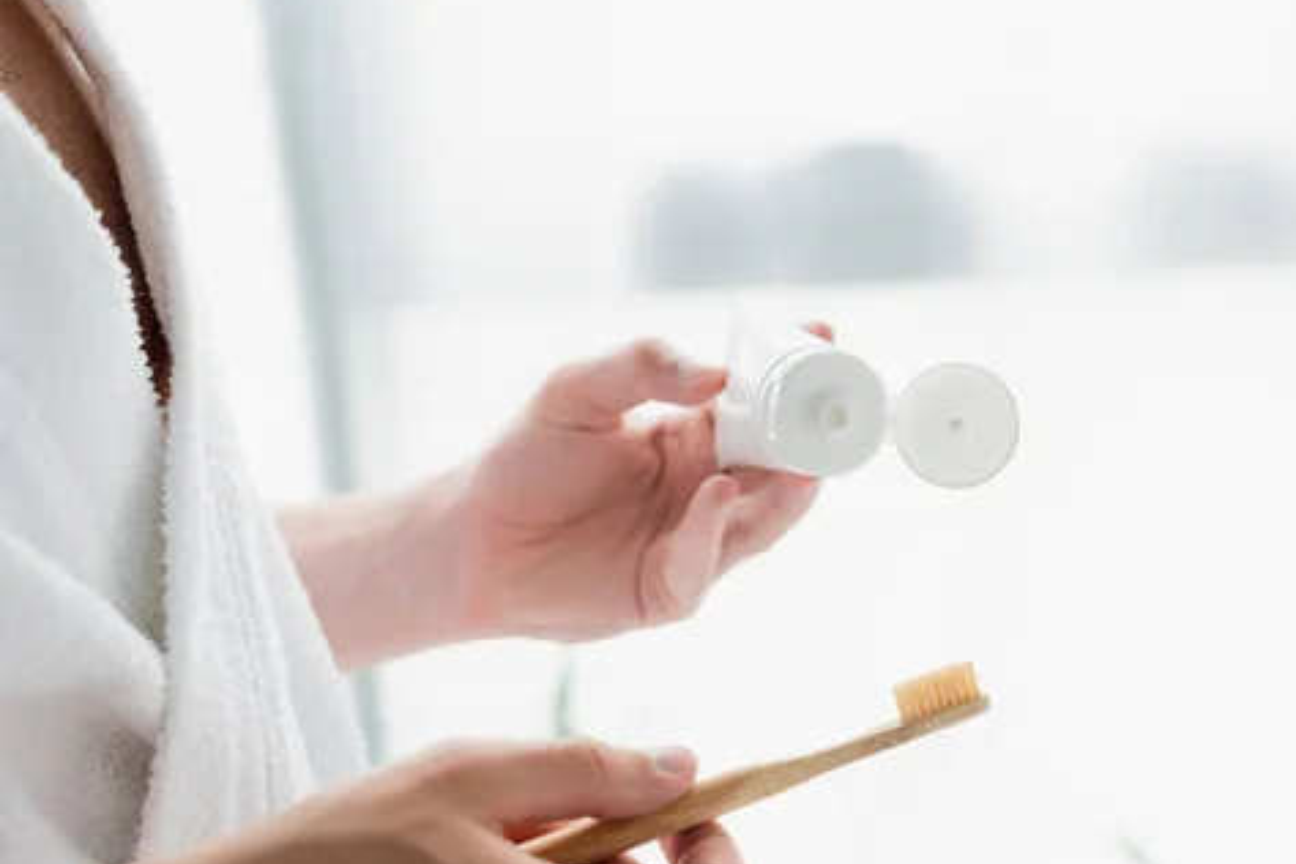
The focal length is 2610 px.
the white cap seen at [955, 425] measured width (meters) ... 0.035
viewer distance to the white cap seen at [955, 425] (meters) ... 0.760
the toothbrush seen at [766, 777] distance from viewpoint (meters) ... 0.669
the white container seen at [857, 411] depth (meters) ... 0.750
